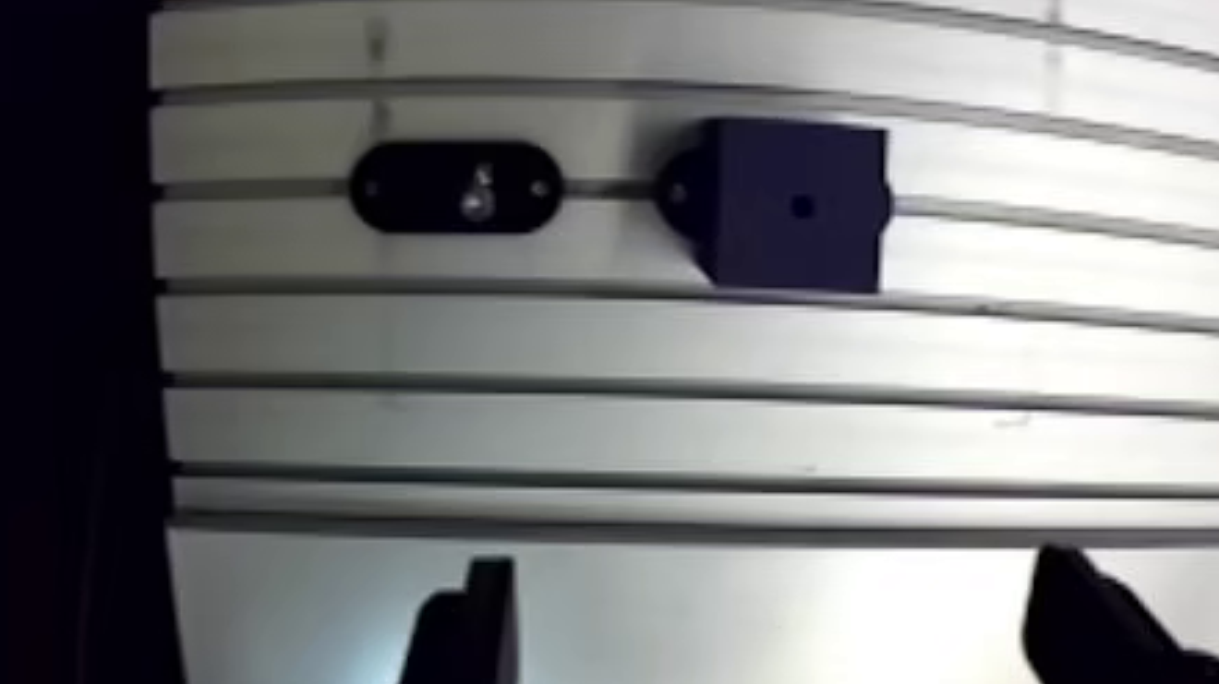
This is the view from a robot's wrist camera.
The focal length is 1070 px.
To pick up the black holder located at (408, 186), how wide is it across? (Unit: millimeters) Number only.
45
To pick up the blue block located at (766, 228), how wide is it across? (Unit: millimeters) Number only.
74
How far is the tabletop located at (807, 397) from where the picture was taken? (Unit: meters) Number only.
0.55
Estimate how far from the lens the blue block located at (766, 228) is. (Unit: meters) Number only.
0.45
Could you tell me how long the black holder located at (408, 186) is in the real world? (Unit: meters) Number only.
0.11
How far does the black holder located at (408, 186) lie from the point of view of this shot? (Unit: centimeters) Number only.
50
